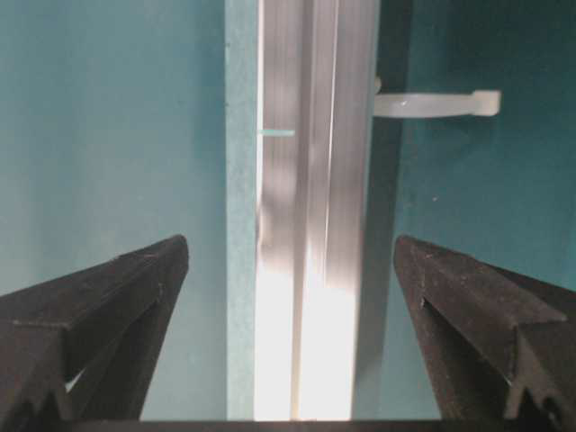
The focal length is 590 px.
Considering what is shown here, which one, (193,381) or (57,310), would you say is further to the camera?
(193,381)

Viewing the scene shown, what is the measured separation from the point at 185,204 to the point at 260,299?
0.063 metres

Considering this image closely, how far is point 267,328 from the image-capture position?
161 millimetres

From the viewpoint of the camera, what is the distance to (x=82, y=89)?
193 mm

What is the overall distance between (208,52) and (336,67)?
6.3 centimetres

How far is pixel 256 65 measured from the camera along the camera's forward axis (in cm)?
14.0

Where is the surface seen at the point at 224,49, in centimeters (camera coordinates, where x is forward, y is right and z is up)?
(18.9, -2.0, 5.7)

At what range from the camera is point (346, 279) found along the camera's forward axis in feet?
0.516

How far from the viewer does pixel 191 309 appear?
22.0 centimetres

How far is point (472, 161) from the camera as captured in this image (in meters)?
0.200

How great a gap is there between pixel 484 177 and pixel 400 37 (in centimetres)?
5.7

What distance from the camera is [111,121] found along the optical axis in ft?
0.645

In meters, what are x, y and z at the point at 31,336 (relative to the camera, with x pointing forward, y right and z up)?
(0.081, -0.035, -0.016)

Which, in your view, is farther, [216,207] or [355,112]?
[216,207]

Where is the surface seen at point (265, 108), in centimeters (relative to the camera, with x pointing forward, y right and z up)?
(14.2, -0.5, 2.8)

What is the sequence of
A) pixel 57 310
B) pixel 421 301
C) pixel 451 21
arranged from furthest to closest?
pixel 451 21 > pixel 421 301 > pixel 57 310

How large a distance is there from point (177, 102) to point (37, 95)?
0.155 feet

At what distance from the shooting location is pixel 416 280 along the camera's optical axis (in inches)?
5.36

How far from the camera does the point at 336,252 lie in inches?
6.09

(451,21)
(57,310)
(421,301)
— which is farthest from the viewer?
(451,21)

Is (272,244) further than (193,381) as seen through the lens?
No

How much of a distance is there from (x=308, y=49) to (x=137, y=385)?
0.283ft

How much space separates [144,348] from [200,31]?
0.356 feet
